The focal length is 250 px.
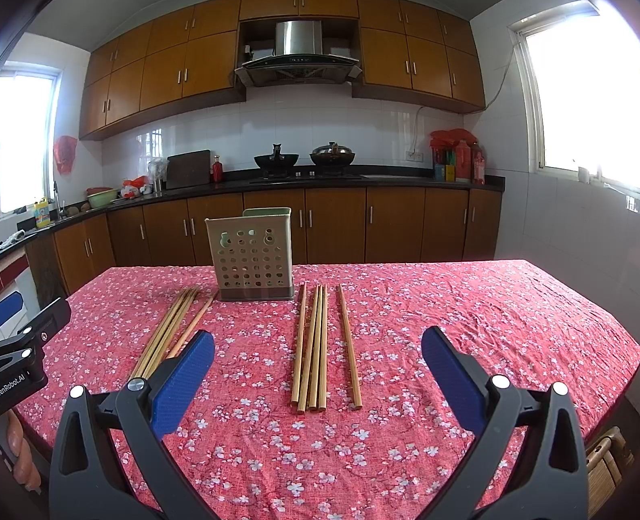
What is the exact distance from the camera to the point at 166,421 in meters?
0.060

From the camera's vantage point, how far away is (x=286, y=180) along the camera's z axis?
1.525 meters

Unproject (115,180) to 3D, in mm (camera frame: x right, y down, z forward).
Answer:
(-2049, -795, 1781)

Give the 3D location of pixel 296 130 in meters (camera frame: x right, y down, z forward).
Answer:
(-0.186, -1.057, 1.834)

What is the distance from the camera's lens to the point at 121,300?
1.251 feet

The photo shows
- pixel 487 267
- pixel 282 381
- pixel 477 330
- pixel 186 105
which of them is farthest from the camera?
pixel 186 105

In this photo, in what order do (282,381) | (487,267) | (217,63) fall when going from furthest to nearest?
(217,63) > (487,267) > (282,381)

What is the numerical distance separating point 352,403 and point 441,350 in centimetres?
16.6

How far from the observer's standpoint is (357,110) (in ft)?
5.946

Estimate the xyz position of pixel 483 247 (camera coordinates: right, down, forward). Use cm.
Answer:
(131.5, -9.8, 169.1)

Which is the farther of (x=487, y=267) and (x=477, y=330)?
(x=487, y=267)

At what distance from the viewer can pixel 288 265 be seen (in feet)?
1.295

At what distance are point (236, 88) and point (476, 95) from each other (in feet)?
6.356

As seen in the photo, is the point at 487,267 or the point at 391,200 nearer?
the point at 487,267

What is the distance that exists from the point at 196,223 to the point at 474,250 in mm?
2029

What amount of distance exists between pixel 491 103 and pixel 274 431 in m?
2.420

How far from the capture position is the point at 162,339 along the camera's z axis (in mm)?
288

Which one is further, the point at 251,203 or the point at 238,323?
the point at 251,203

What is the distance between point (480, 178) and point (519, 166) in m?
0.355

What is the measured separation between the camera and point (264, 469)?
144 mm

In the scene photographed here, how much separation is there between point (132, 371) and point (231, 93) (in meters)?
1.886

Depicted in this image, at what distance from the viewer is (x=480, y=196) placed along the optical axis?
1.544 meters

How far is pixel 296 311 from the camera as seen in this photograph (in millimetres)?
382
